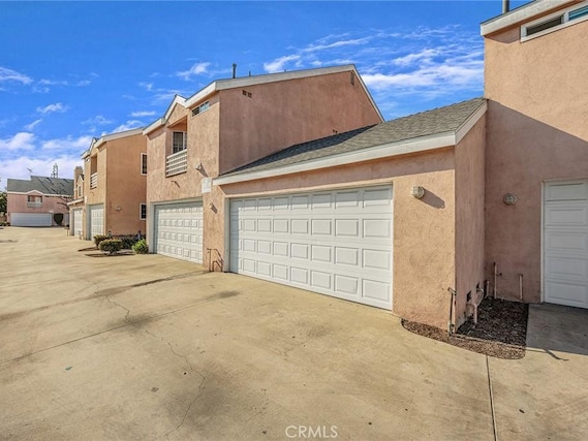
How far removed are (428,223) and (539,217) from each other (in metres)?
3.28

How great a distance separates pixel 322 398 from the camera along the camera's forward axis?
2947 millimetres

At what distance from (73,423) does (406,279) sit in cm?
485

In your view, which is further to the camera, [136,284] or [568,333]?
[136,284]

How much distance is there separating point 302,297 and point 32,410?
15.3ft

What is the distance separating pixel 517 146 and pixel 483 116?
3.34 ft

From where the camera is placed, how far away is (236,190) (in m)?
9.14

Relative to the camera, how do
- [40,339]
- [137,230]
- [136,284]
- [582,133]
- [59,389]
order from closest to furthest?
[59,389] → [40,339] → [582,133] → [136,284] → [137,230]

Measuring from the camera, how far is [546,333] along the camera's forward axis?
4562mm

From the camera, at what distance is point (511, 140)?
6.39 meters

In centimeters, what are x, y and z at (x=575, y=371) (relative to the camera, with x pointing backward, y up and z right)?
(-342, -187, 348)

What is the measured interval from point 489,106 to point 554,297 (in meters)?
4.57

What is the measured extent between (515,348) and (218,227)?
8.30 m

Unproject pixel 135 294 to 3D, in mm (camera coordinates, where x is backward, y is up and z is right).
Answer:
(-6963, -1826, -3878)

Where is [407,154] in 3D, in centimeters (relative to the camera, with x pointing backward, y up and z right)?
(-512, 122, 209)

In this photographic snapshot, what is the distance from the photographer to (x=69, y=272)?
32.1 ft

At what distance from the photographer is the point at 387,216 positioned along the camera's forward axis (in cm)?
560

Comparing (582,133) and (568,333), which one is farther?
(582,133)

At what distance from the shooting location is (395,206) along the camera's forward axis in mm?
5284

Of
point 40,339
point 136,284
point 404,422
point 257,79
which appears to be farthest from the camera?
point 257,79

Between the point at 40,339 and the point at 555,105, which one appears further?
the point at 555,105

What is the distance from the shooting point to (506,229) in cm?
642

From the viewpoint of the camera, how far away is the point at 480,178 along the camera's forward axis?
20.4ft
